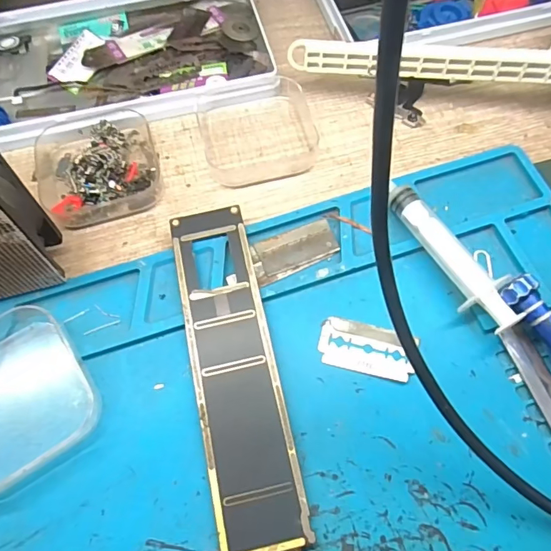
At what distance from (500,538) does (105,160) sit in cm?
24.4

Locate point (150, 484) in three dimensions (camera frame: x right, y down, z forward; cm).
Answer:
(-5.0, 8.4, 18.2)

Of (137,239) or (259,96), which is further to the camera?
(259,96)

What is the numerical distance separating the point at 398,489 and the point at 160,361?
0.113 metres

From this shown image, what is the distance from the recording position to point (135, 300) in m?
0.215

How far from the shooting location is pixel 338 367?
201mm

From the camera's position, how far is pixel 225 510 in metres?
0.175

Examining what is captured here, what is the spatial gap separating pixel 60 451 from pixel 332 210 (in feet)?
0.538

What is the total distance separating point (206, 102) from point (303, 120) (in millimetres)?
57

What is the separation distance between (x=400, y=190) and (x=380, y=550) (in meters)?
0.154

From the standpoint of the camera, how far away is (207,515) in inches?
6.93

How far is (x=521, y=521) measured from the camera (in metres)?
0.174

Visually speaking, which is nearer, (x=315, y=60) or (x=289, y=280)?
(x=289, y=280)

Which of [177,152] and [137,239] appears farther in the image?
[177,152]

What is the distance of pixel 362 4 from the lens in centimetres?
30.8

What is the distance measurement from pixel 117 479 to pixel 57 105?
0.222 metres

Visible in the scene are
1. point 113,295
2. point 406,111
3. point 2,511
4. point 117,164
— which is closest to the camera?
point 2,511

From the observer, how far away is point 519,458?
0.183 meters

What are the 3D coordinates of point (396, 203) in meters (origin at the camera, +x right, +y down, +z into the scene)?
(0.059, -0.035, 0.222)

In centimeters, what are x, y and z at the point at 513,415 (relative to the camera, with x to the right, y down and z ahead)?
(9.9, 5.9, 19.0)

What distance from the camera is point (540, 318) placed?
7.65 inches

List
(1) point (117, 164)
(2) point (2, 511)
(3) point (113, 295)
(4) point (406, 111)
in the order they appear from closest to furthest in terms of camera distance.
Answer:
1. (2) point (2, 511)
2. (3) point (113, 295)
3. (1) point (117, 164)
4. (4) point (406, 111)

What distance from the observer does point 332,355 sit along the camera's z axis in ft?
0.665
